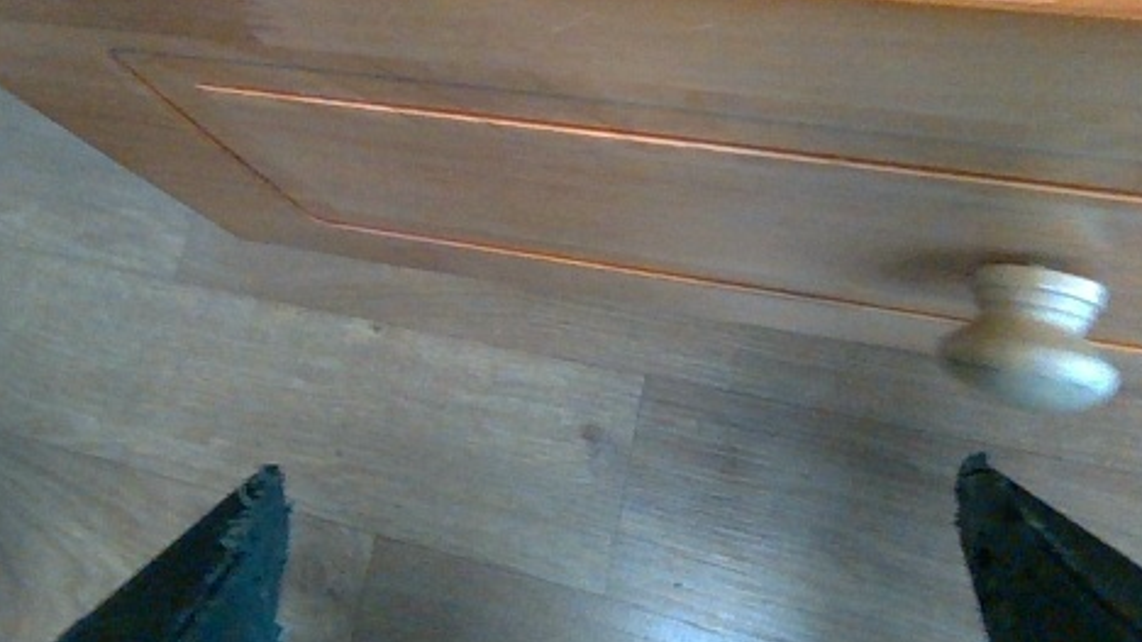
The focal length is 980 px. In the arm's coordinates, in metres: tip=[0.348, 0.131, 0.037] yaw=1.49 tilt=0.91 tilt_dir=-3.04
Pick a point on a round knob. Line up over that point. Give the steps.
Round knob: pixel (1030, 333)
Going straight down, the gripper lands at: (731, 615)
Offset right in the image ≈ 0.057 m
Offset up in the image ≈ 0.029 m
Image right, in the arm's axes = (cos(yaw), sin(yaw)) = (cos(1.49), sin(1.49)) = (0.081, 0.997)
Image up, in the arm's axes = (-sin(yaw), cos(yaw)) = (-0.997, 0.081)
Move = offset right × image right + offset up × image up = 0.057 × (0.081, 0.997) + 0.029 × (-0.997, 0.081) = (-0.024, 0.059) m
Goal = tip + move = (0.348, 0.131) + (-0.024, 0.059) = (0.324, 0.190) m
Length of the move = √((-0.024)² + 0.059²) = 0.064 m
Lined up before the move (within 0.02 m)? 0.064 ≥ 0.02, so no
